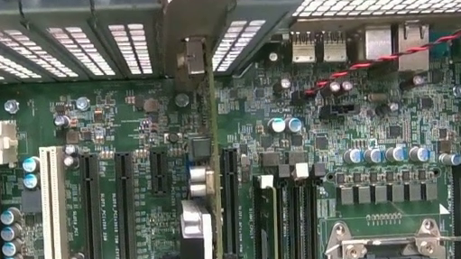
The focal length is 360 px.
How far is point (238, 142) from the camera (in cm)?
21.3
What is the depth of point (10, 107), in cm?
20.8
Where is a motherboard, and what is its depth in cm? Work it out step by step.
Pixel: (337, 184)
Edges: (1, 198), (452, 198)
Size in pixels = 452 − 1 = 451 px
True size ≈ 27.5 cm
Depth = focal length × true size ÷ size in pixels = 360 × 27.5 ÷ 451 = 22.0 cm
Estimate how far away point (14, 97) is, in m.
0.209
